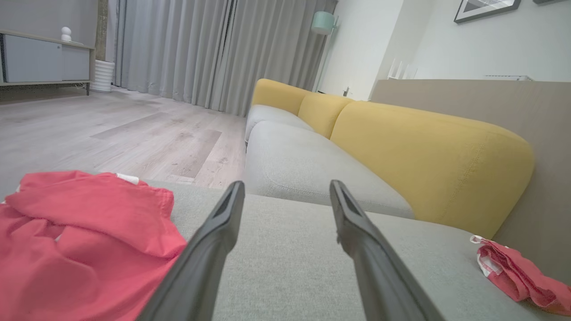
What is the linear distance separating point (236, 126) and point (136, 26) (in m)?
2.005

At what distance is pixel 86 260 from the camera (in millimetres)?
173

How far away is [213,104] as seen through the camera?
3397 millimetres

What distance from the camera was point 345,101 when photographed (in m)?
1.697

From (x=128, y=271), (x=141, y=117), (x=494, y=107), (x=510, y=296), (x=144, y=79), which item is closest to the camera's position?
(x=128, y=271)

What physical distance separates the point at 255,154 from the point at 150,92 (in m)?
3.140

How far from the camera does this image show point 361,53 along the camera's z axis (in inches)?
83.52

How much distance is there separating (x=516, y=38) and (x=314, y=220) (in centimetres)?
146.2

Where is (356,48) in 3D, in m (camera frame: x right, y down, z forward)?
(0.740, -1.293, 2.265)

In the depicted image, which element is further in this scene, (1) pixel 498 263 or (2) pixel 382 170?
(2) pixel 382 170

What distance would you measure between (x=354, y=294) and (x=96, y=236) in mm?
273

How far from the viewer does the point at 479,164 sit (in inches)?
26.03

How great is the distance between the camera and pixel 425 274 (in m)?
0.330

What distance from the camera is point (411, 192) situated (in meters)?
0.844

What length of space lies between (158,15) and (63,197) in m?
3.744

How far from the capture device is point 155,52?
9.911 feet

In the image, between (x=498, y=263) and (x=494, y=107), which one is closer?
(x=498, y=263)

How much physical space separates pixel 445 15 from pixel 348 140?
1.154 metres

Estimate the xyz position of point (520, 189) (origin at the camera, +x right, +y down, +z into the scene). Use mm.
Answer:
(800, 62, 705)

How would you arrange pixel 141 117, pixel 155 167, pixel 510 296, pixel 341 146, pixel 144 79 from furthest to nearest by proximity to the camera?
pixel 144 79 → pixel 141 117 → pixel 341 146 → pixel 155 167 → pixel 510 296

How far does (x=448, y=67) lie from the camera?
4.561 feet

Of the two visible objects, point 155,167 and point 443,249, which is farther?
point 155,167

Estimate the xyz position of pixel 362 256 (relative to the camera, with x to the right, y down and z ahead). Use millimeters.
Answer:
(26, 29, 74)
